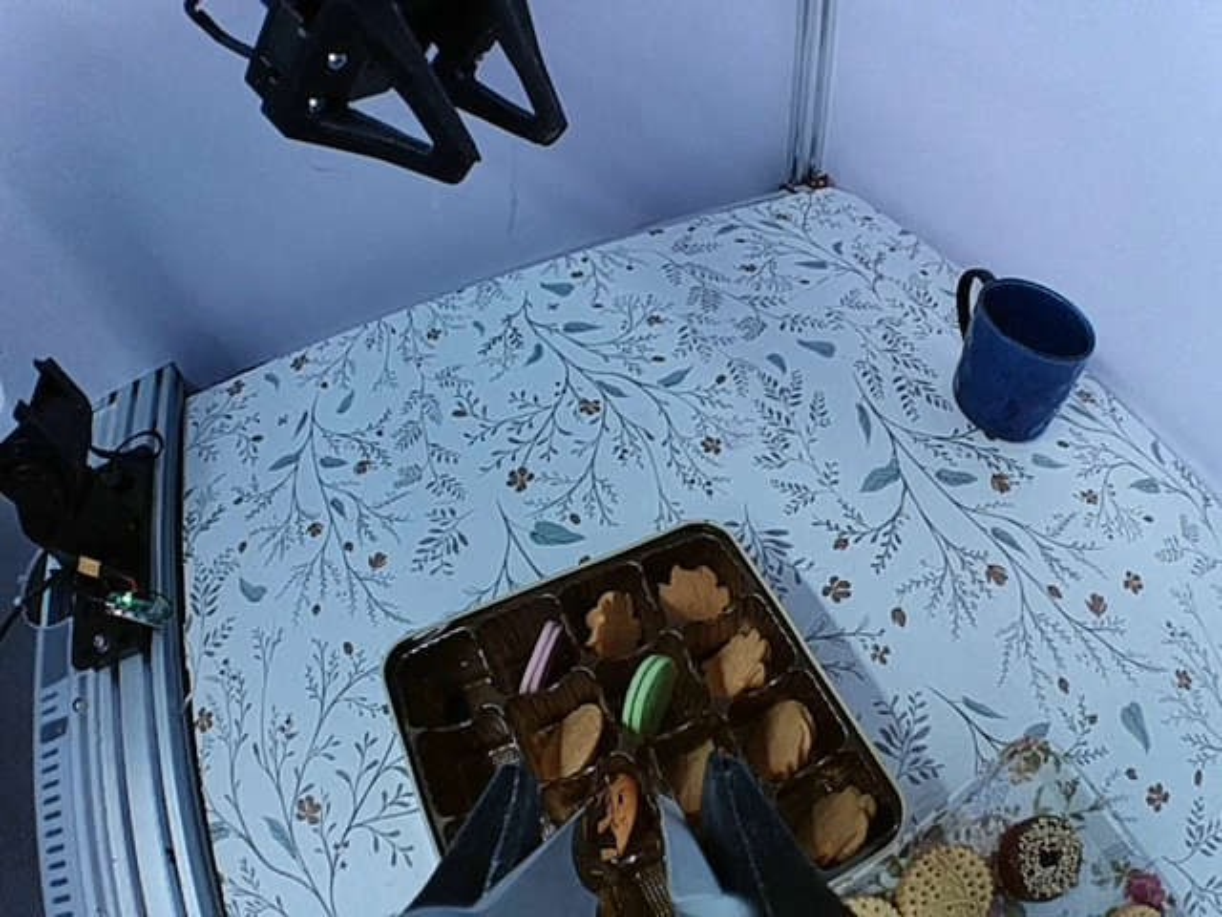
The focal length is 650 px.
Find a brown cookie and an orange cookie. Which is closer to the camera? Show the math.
Brown cookie: at (613, 625), depth ≈ 30.4 cm
Orange cookie: at (783, 740), depth ≈ 26.1 cm
Compare the depths: 26.1 < 30.4
Closer to the camera: orange cookie
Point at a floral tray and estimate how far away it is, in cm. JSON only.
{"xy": [1033, 778], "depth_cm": 25.8}
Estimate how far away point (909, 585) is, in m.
0.34
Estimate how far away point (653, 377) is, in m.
0.47
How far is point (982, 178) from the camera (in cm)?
49.3
